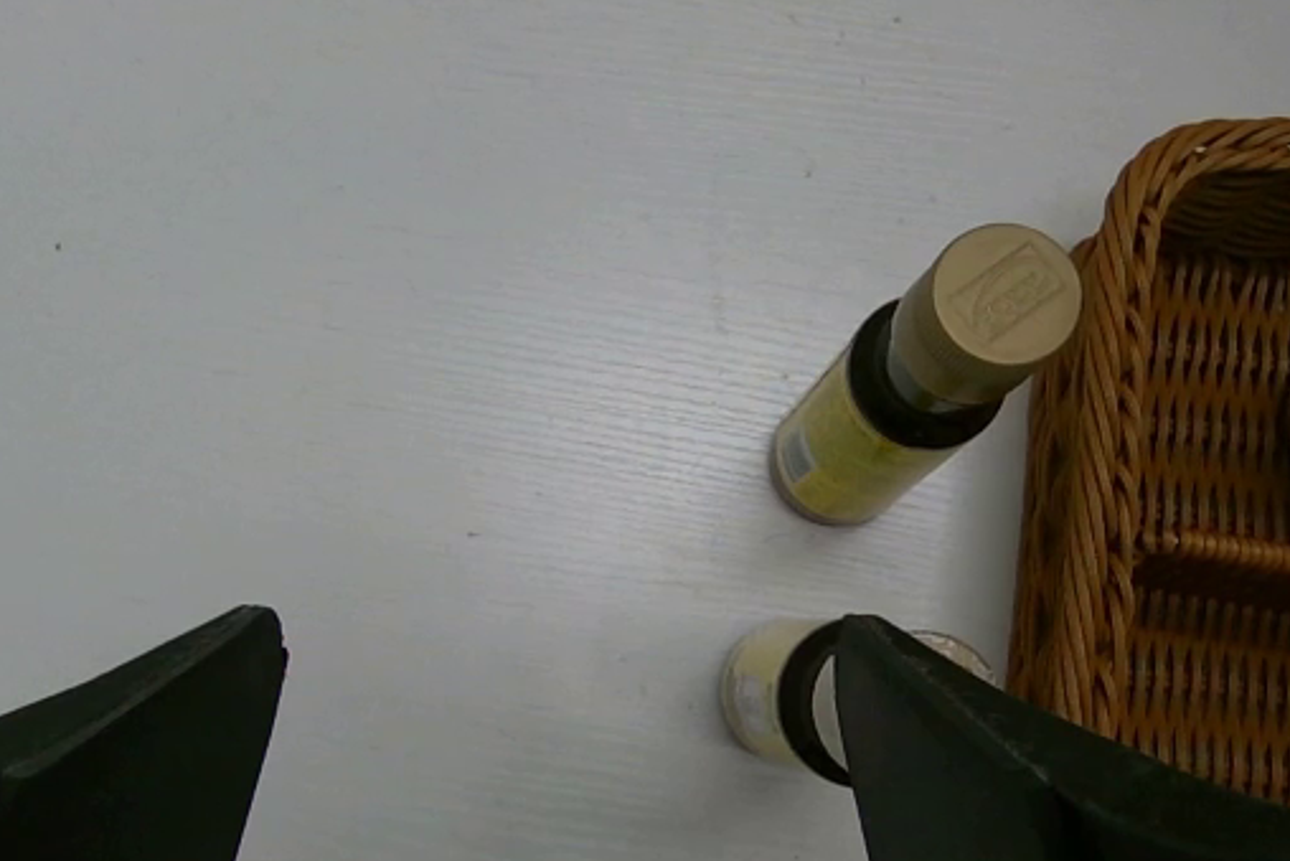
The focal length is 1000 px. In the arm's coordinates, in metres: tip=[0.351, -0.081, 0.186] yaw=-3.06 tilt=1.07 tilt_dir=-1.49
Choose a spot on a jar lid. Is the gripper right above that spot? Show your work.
Jar lid: pixel (994, 308)
Where the gripper would land: (573, 677)
Error right in the image: about 0.078 m
Error up in the image: about 0.061 m
Image right, in the arm's axes = (cos(yaw), sin(yaw)) = (cos(-3.06), sin(-3.06)) = (-0.997, -0.082)
Image up, in the arm's axes = (-sin(yaw), cos(yaw)) = (0.082, -0.997)
Move = error right * image right + error up * image up = 0.078 * (-0.997, -0.082) + 0.061 * (0.082, -0.997) = (-0.073, -0.067) m
Goal = tip + move = (0.351, -0.081) + (-0.073, -0.067) = (0.278, -0.148) m
Length of the move = sqrt((-0.073)^2 + (-0.067)^2) = 0.099 m
Lined up (within 0.02 m)? 0.099 >= 0.02, so no
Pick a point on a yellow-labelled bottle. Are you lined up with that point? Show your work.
Yellow-labelled bottle: pixel (925, 372)
Where the gripper would land: (573, 677)
Error right in the image: about 0.072 m
Error up in the image: about 0.054 m
Image right, in the arm's axes = (cos(yaw), sin(yaw)) = (cos(-3.06), sin(-3.06)) = (-0.997, -0.082)
Image up, in the arm's axes = (-sin(yaw), cos(yaw)) = (0.082, -0.997)
Move = error right * image right + error up * image up = 0.072 * (-0.997, -0.082) + 0.054 * (0.082, -0.997) = (-0.067, -0.060) m
Goal = tip + move = (0.351, -0.081) + (-0.067, -0.060) = (0.284, -0.141) m
Length of the move = sqrt((-0.067)^2 + (-0.060)^2) = 0.090 m
Lined up (within 0.02 m)? 0.090 >= 0.02, so no
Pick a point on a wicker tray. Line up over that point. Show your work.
Wicker tray: pixel (1220, 620)
Where the gripper would land: (573, 677)
Error right in the image: about 0.203 m
Error up in the image: about 0.018 m
Image right, in the arm's axes = (cos(yaw), sin(yaw)) = (cos(-3.06), sin(-3.06)) = (-0.997, -0.082)
Image up, in the arm's axes = (-sin(yaw), cos(yaw)) = (0.082, -0.997)
Move = error right * image right + error up * image up = 0.203 * (-0.997, -0.082) + 0.018 * (0.082, -0.997) = (-0.201, -0.035) m
Goal = tip + move = (0.351, -0.081) + (-0.201, -0.035) = (0.150, -0.116) m
Length of the move = sqrt((-0.201)^2 + (-0.035)^2) = 0.204 m
Lined up before the move (within 0.02 m)? 0.204 >= 0.02, so no
